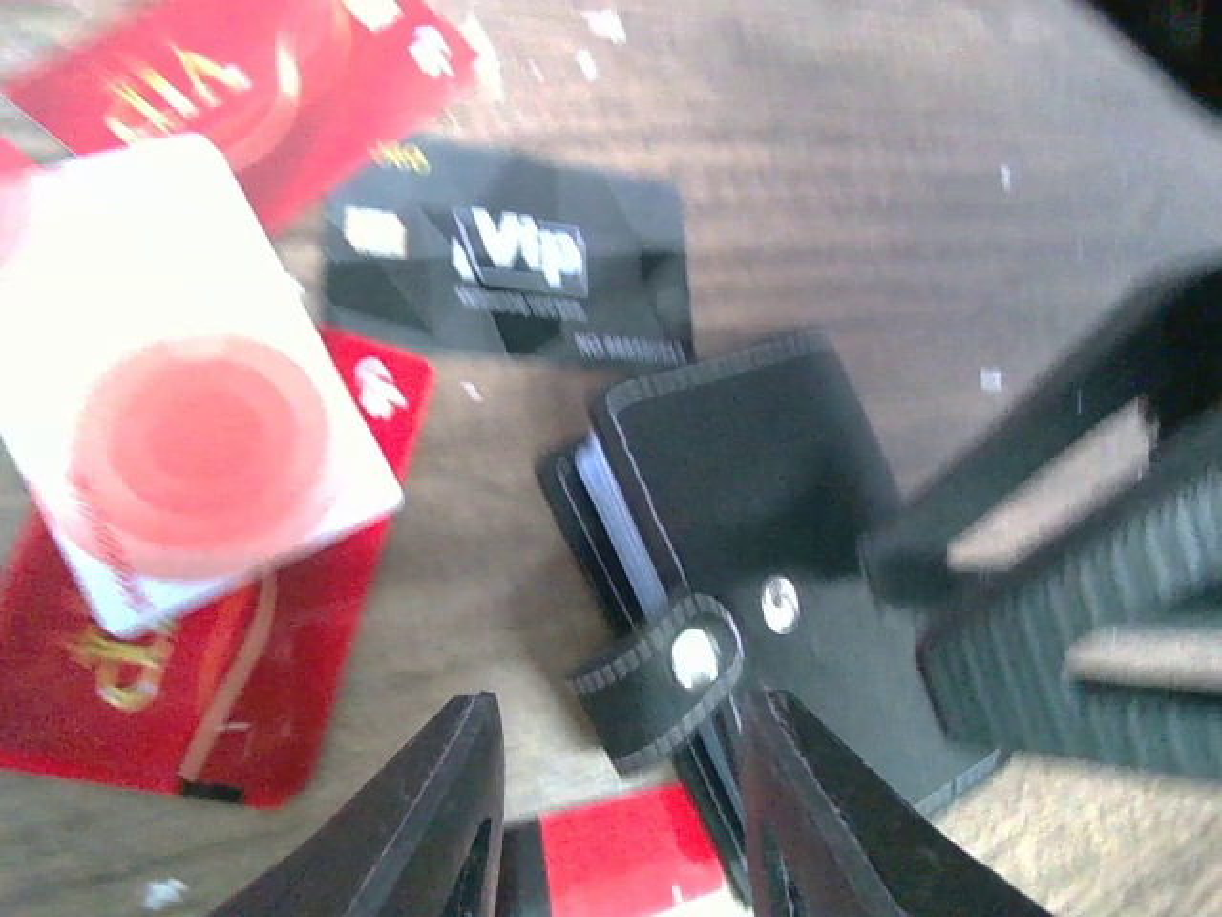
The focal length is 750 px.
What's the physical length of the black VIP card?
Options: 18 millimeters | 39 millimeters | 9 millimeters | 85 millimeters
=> 85 millimeters
